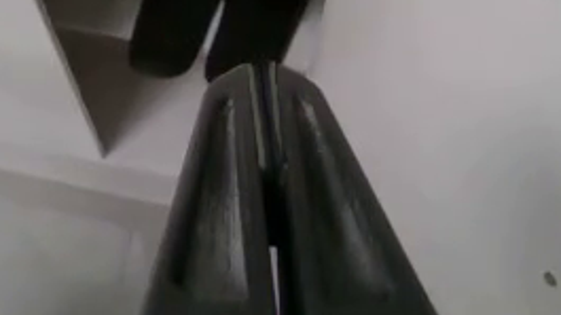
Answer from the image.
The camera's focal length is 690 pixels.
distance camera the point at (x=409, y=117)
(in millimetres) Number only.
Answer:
503
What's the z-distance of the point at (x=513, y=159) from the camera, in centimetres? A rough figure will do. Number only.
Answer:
40
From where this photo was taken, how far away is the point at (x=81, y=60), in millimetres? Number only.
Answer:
1007
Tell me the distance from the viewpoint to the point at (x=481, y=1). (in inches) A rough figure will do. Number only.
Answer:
14
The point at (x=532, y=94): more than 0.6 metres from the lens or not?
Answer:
no
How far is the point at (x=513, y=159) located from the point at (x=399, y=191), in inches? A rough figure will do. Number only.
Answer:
7
